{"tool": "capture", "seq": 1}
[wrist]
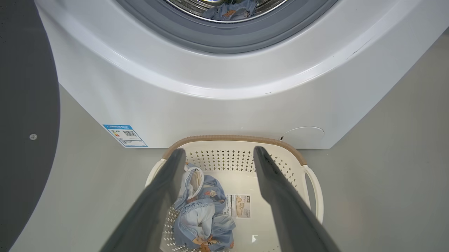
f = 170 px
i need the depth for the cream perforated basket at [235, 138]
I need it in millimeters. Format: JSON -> {"answer_mm": 358}
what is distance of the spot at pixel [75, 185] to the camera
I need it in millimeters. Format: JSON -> {"answer_mm": 426}
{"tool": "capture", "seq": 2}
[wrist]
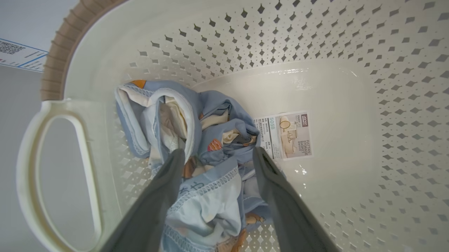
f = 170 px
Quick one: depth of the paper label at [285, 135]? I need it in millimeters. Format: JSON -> {"answer_mm": 205}
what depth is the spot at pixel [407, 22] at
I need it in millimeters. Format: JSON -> {"answer_mm": 102}
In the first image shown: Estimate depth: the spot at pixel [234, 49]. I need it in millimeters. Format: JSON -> {"answer_mm": 244}
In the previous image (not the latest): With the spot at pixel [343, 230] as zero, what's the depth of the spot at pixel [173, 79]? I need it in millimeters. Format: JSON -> {"answer_mm": -71}
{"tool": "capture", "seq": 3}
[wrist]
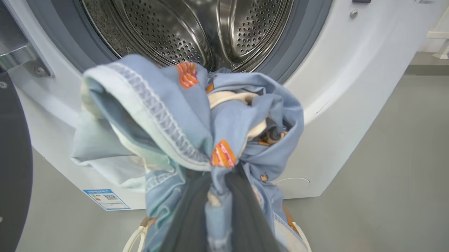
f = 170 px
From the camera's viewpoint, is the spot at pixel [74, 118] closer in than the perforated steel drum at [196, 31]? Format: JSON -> {"answer": true}
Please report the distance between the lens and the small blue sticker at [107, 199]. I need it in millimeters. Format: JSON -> {"answer_mm": 386}
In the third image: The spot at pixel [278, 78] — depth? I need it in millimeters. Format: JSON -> {"answer_mm": 224}
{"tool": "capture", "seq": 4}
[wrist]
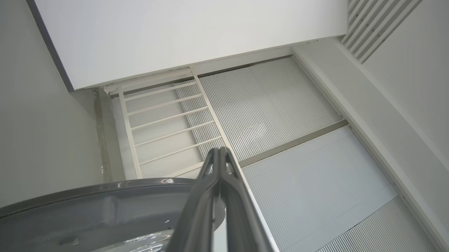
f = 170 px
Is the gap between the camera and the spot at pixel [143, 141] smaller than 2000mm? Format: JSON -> {"answer": true}
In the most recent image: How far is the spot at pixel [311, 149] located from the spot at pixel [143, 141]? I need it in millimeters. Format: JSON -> {"answer_mm": 1292}
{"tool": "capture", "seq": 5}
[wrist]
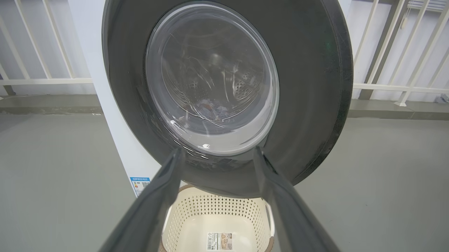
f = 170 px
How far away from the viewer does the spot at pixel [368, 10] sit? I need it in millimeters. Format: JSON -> {"answer_mm": 1026}
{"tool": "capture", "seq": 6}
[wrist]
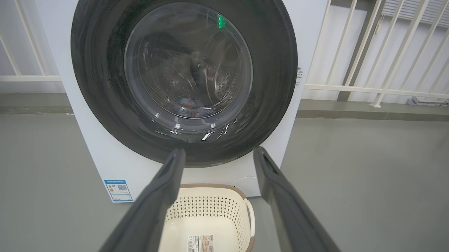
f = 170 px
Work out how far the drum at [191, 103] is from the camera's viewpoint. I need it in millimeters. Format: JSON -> {"answer_mm": 451}
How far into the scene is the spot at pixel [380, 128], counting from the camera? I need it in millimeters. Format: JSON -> {"answer_mm": 1161}
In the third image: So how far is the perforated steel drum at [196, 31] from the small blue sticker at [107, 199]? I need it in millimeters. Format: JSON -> {"answer_mm": 465}
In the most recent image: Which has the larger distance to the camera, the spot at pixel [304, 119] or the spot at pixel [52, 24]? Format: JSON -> {"answer": "spot at pixel [304, 119]"}
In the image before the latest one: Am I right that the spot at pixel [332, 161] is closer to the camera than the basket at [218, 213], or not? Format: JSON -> {"answer": false}
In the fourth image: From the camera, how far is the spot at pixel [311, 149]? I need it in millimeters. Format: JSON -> {"answer_mm": 1319}
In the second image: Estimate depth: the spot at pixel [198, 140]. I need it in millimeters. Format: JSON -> {"answer_mm": 149}
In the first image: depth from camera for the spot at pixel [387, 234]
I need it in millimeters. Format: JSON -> {"answer_mm": 345}
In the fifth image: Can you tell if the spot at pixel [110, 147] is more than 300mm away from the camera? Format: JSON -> {"answer": true}
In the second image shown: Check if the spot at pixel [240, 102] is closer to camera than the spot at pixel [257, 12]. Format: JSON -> {"answer": false}
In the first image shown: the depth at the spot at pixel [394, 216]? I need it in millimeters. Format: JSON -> {"answer_mm": 364}
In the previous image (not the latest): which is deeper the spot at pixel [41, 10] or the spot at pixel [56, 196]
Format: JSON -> {"answer": "spot at pixel [41, 10]"}
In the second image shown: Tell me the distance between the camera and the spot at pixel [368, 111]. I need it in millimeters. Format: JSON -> {"answer_mm": 179}
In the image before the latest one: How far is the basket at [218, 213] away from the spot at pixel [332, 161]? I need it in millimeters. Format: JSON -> {"answer_mm": 592}
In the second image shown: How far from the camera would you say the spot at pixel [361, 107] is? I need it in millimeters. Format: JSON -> {"answer_mm": 183}
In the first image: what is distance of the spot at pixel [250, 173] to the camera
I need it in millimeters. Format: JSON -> {"answer_mm": 433}
